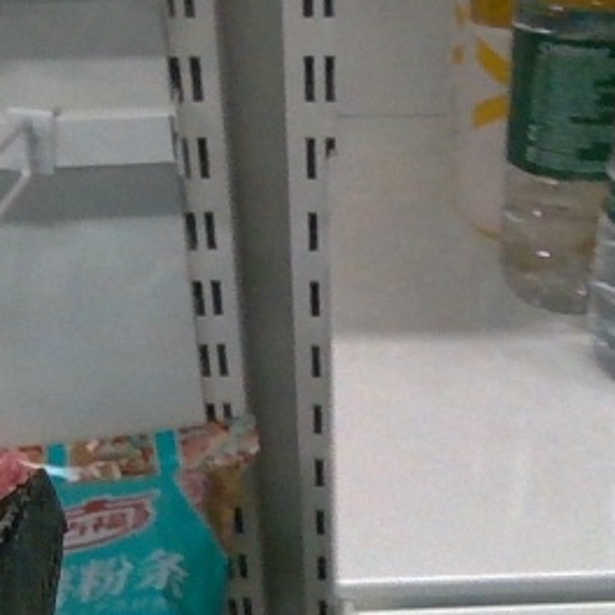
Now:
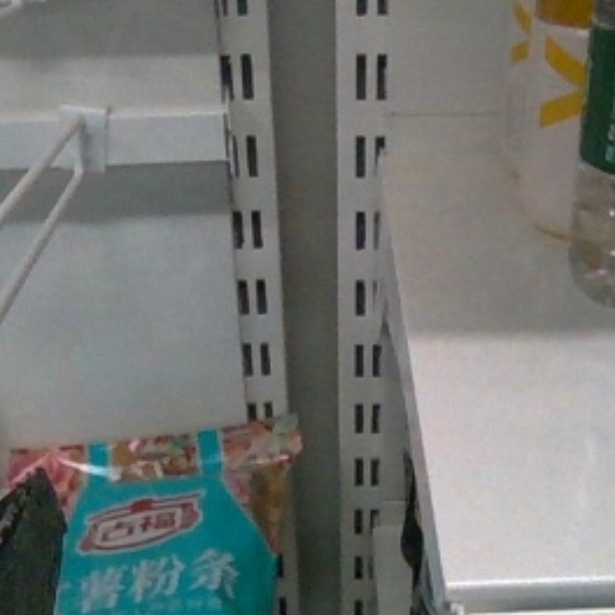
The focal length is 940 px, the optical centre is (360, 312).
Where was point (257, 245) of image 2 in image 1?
[211, 246]
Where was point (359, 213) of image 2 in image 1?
[311, 214]
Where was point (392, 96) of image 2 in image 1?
[341, 98]
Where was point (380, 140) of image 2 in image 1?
[330, 142]
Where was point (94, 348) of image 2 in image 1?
[50, 349]
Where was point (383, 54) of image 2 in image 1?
[330, 56]
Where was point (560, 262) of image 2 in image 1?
[494, 262]
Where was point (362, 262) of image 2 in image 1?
[315, 263]
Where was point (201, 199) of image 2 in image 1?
[152, 200]
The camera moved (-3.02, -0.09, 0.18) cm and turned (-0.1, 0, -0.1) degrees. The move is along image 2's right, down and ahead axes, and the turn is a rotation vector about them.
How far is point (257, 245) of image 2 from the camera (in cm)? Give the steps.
Match in image 1: (211, 246)
Lens distortion: small
Without the rotation = (211, 246) rotated by (0.1, 0, 0.1) degrees = (211, 244)
Shift in x = 211 − 257 = -46 px
Pixels from centre = 211 − 360 = -149 px
Depth = (focal length × move right − pixels from centre × move ahead) / shift = (940 × (-3.02) − (-149) × 0.18) / (-46) = (-2838.8 − (-26.82)) / (-46) = -2811.98 / (-46) = 61.1 cm
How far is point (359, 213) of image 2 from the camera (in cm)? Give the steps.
Match in image 1: (311, 214)
Lens distortion: small
Without the rotation = (311, 214) rotated by (0.1, 0, 0.1) degrees = (311, 212)
Shift in x = 311 − 359 = -48 px
Pixels from centre = 311 − 360 = -49 px
Depth = (focal length × move right − pixels from centre × move ahead) / shift = (940 × (-3.02) − (-49) × 0.18) / (-48) = (-2838.8 − (-8.82)) / (-48) = -2829.98 / (-48) = 59.0 cm
